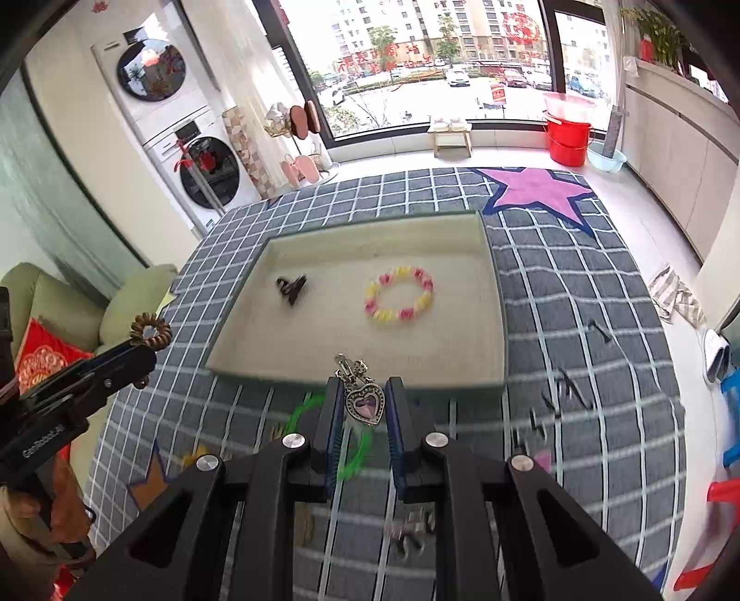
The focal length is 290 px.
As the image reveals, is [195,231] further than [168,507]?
Yes

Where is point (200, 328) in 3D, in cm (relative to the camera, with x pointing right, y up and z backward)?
(-23.6, -1.8, -36.9)

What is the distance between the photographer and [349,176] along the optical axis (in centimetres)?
178.6

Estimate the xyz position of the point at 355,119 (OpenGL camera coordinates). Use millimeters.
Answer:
(-47, 1458, -1756)

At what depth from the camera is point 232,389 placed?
0.284 m

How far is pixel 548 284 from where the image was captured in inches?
9.65

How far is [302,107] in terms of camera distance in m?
1.411

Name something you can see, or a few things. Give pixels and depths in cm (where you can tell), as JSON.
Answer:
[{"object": "glossy green bangle", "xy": [352, 444]}, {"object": "purple stone", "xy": [366, 404], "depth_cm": 12.2}, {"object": "pink-and-yellow beaded bracelet", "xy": [400, 300]}, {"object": "shallow pale rectangular tray", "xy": [495, 296], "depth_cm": 23.8}]

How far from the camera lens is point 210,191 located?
47.06 inches

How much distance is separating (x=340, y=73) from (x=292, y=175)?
85.3 cm

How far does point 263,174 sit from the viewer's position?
182.2cm

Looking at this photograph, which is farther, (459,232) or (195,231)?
(195,231)

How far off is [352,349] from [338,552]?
185 mm

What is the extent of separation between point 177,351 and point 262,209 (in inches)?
13.43

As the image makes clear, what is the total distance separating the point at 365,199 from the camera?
0.440 metres

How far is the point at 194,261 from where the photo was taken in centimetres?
50.6

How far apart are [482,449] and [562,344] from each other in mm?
118

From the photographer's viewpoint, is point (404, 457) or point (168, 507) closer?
point (168, 507)
